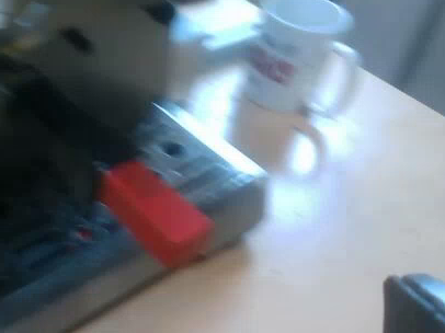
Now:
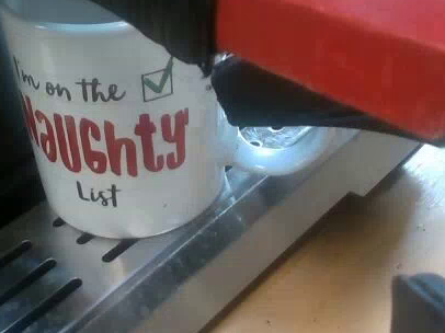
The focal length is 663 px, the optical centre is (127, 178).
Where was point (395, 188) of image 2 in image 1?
[232, 251]
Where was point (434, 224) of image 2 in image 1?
[249, 280]
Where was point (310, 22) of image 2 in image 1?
[131, 208]
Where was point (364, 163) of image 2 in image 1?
[211, 233]
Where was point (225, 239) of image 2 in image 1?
[103, 269]
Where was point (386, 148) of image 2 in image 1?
[230, 224]
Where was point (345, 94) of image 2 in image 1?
[139, 241]
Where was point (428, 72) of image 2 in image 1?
[164, 246]
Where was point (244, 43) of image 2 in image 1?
[107, 203]
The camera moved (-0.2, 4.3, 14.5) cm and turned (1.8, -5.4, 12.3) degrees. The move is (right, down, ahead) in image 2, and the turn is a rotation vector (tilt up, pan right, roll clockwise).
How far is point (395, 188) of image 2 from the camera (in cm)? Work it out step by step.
Same point in image 1: (232, 251)
Lens distortion: small
Corrected for the turn = (232, 251) rotated by (-1.8, 5.4, -12.3) degrees = (313, 242)
Parallax in x = 313 - 395 = -82 px
Pixels from centre = 313 - 127 = 186 px
Depth = (focal length * move right - pixels from centre * move ahead) / parallax = (663 * (-0.2) - 186 * 14.5) / (-82) = (-132.6 - 2697) / (-82) = -2829.6 / (-82) = 34.5 cm
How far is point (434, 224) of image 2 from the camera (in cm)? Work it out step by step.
Same point in image 1: (249, 280)
Lens distortion: small
Corrected for the turn = (249, 280) rotated by (-1.8, 5.4, -12.3) degrees = (337, 268)
Parallax in x = 337 - 434 = -97 px
Pixels from centre = 337 - 127 = 210 px
Depth = (focal length * move right - pixels from centre * move ahead) / parallax = (663 * (-0.2) - 210 * 14.5) / (-97) = (-132.6 - 3045) / (-97) = -3177.6 / (-97) = 32.8 cm
